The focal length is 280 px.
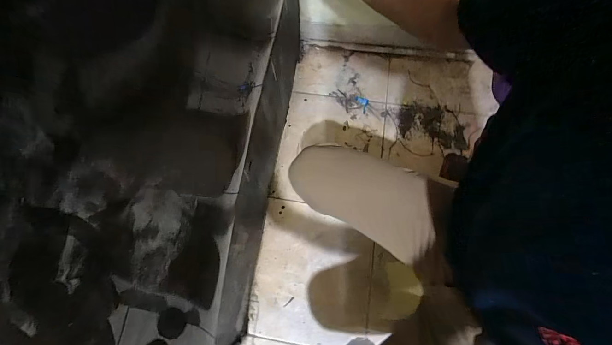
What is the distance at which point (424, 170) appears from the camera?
922 mm

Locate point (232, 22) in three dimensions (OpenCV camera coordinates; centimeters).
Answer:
(-28.6, -57.9, 109.0)

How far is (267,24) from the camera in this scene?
1.120 m

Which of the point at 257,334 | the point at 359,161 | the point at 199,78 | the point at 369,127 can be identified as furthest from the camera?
the point at 199,78

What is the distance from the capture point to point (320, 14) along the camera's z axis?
98.0cm

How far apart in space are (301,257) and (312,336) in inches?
8.51

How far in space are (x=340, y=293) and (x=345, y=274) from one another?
53mm

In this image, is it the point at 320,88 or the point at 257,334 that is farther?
the point at 320,88

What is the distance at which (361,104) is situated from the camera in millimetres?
1007

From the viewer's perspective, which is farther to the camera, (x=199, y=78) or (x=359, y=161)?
(x=199, y=78)

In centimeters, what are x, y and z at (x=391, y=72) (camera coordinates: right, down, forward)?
(32.0, -37.1, 104.8)

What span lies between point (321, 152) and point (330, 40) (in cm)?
63.2

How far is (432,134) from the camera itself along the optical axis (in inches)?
38.49

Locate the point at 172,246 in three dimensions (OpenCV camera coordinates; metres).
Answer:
(-0.152, 0.085, 0.321)

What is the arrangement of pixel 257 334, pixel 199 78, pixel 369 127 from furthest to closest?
1. pixel 199 78
2. pixel 369 127
3. pixel 257 334

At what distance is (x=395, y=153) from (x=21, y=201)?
92.3cm

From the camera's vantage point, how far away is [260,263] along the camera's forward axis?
2.771 feet

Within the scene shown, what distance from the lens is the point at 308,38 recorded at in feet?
3.413

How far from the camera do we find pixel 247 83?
117.0cm

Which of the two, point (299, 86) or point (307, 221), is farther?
point (299, 86)

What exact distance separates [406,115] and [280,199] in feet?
1.745

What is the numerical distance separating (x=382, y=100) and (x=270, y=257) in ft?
2.167

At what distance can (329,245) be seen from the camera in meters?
0.867
